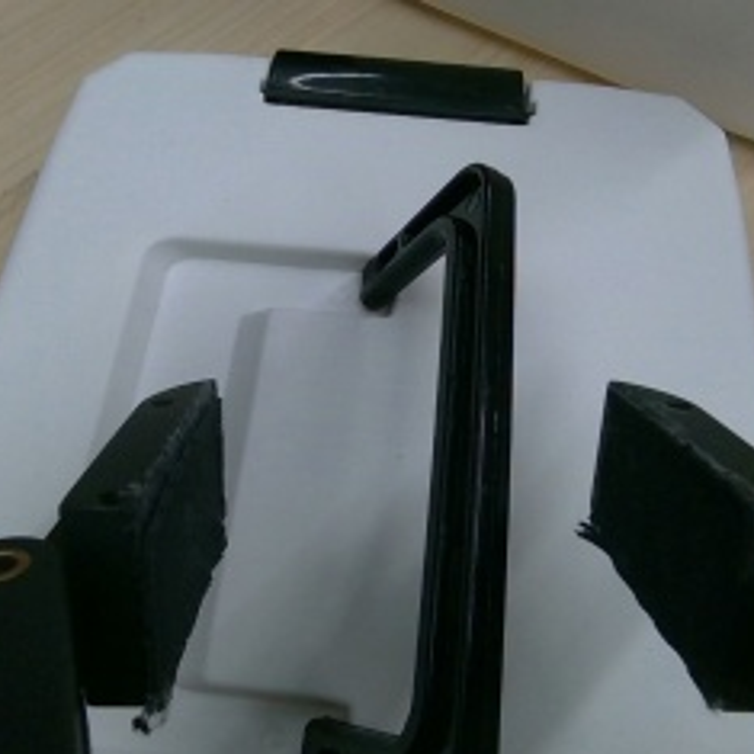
In the real world, the longest dimension of the black latch is about 6.8 cm.
